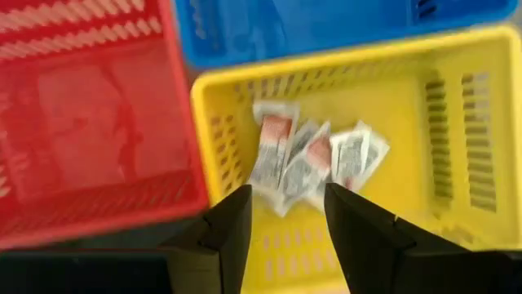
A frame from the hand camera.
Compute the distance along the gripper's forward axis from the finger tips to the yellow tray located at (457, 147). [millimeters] About 50 millimeters.
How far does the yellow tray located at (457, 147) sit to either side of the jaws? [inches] Right 4.1 inches.
